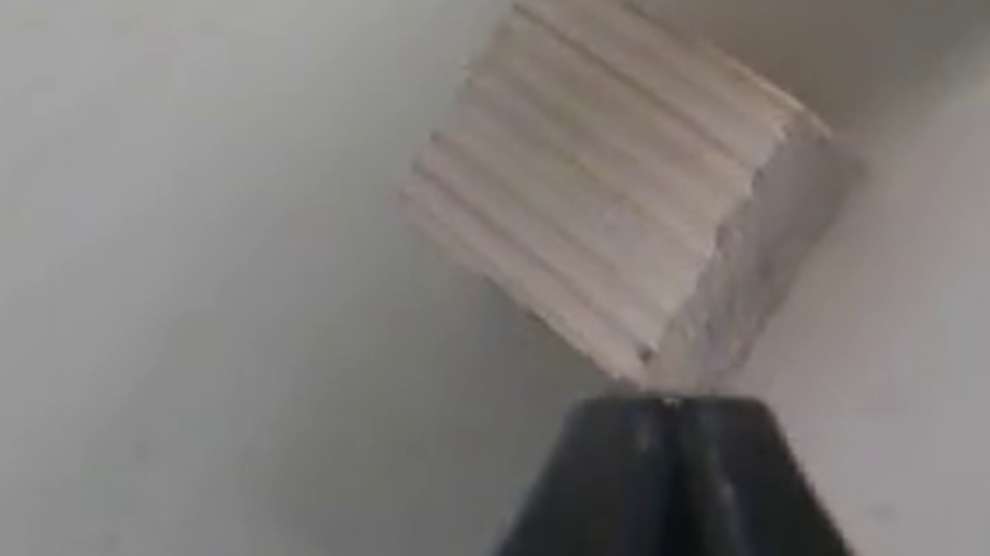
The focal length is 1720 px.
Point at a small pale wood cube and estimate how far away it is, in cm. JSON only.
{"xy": [617, 173], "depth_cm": 26.1}
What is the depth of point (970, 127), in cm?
29.6
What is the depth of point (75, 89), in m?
0.352
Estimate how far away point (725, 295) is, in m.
0.271
